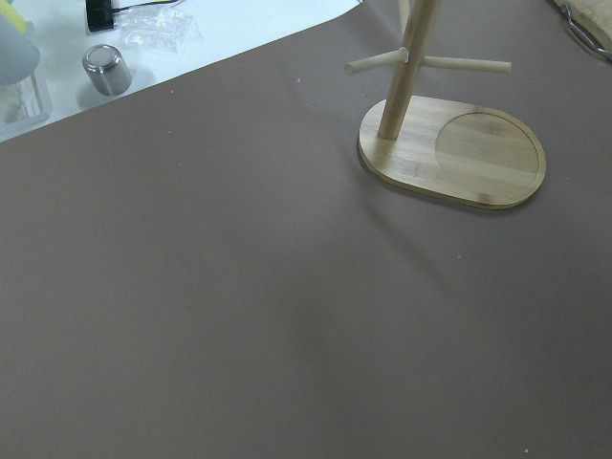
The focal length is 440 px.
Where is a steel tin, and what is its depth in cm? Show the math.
Pixel: (105, 69)
Edge pixels: (90, 78), (124, 61)
Apparent span = √((124 - 90)² + (78 - 61)²) = 38 px
Real span ≈ 5.6 cm
Distance from the camera = focal length × real span / apparent span = 440 × 5.6 / 38 = 64.8 cm
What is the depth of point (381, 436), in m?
0.399
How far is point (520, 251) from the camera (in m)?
0.477
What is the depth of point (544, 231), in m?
0.488
